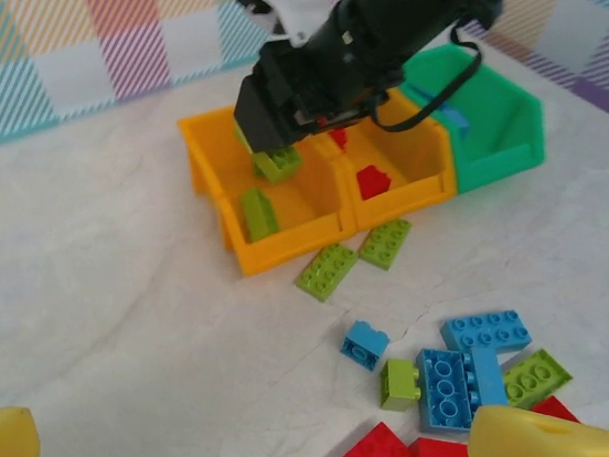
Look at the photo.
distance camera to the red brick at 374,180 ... 47 cm
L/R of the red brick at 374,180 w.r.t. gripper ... Right
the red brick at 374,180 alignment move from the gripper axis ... 14 cm to the right; 5 cm down
